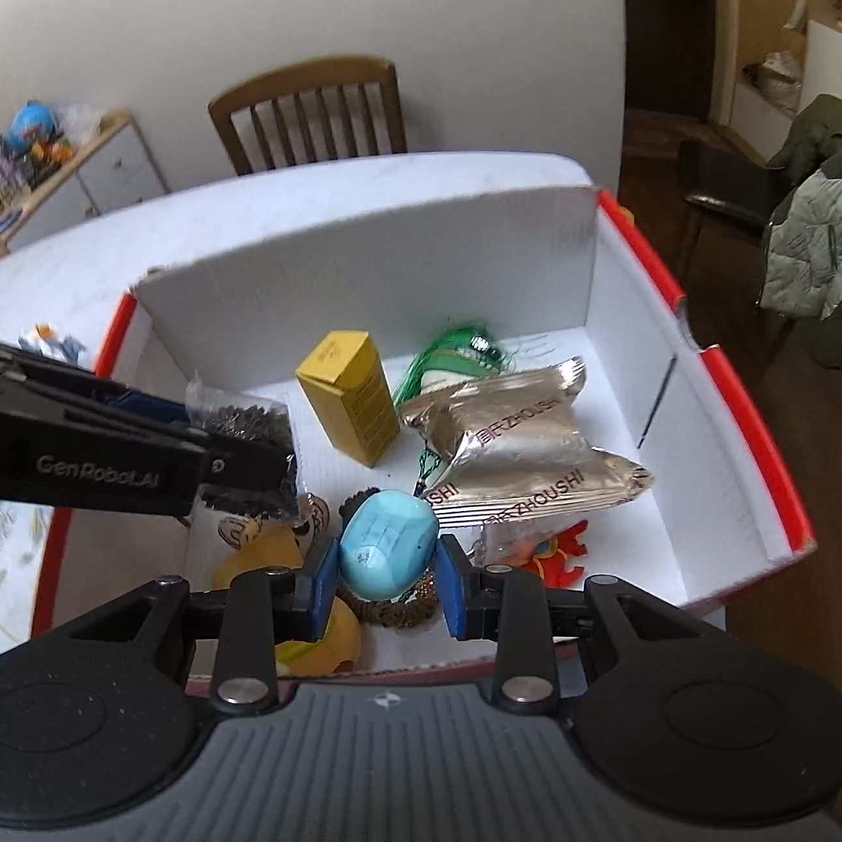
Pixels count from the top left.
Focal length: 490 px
Would a ruler show the yellow carton as wider than 3 cm?
1) No
2) Yes
2
Say how far the yellow carton at x=352, y=396 is from the pale blue egg at x=388, y=544.
1) 19.3 cm
2) 11.6 cm
2
From the red crab toy at x=559, y=552, how far is the white cardboard box at x=364, y=260?
1) 39.7 cm
2) 18.4 cm
2
